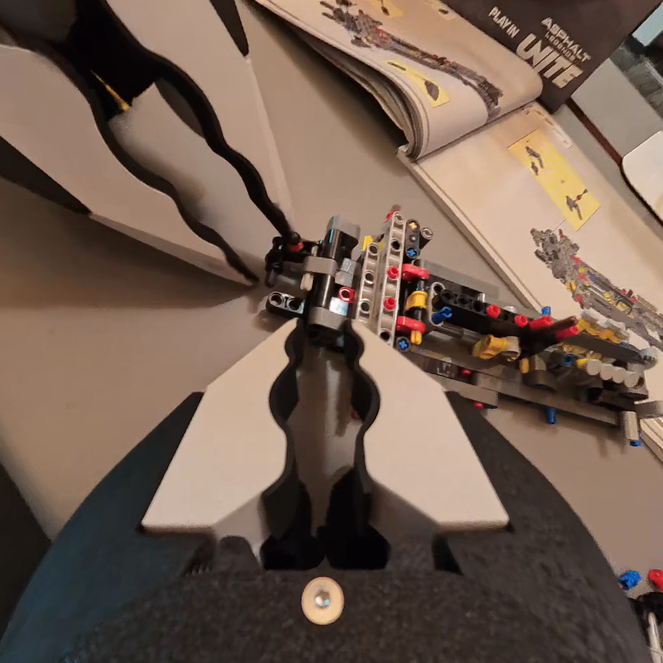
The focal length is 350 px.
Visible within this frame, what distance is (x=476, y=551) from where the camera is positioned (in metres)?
0.056

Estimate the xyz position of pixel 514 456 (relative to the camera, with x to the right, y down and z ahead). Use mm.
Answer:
(40, 28, 75)

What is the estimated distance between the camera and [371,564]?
13.2cm

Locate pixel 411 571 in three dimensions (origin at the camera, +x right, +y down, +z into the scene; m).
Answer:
(0.013, 0.039, 0.053)

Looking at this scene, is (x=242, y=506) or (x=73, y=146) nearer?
(x=242, y=506)

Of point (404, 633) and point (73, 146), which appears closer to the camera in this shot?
point (404, 633)

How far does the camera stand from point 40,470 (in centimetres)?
11.1

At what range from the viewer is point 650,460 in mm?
211

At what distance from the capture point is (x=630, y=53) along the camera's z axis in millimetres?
2697

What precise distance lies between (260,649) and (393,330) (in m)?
0.123

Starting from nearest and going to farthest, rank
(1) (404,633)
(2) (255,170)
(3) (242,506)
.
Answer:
1. (1) (404,633)
2. (3) (242,506)
3. (2) (255,170)

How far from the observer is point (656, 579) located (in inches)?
6.76

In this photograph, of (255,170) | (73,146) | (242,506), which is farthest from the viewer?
(255,170)

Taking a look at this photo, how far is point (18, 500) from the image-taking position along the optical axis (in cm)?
10.2

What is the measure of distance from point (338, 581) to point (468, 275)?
20.5 cm

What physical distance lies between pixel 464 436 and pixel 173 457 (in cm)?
6.6

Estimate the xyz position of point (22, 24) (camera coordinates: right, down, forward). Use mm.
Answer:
(-86, -84, 105)

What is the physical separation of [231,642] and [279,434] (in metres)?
0.041

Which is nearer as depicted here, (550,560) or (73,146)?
(550,560)

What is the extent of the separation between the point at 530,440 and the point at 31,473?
220 mm

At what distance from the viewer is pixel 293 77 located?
23.7 centimetres

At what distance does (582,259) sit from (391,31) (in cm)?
22.4

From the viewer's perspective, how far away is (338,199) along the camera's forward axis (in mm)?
208
